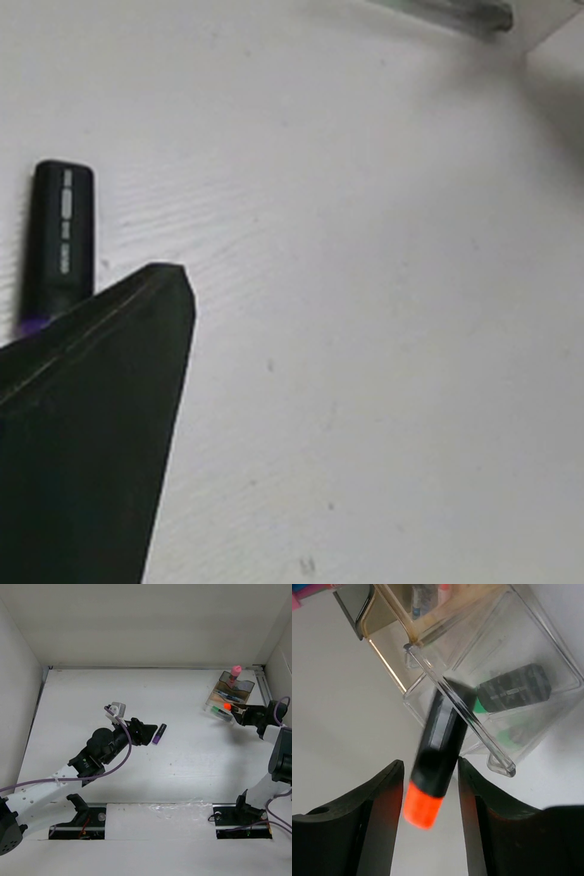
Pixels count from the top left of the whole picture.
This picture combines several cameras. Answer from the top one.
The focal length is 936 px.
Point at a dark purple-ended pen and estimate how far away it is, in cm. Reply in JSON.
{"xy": [60, 239], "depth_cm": 36.5}
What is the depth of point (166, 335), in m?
0.135
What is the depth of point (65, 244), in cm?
36.5
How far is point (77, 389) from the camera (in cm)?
10.1
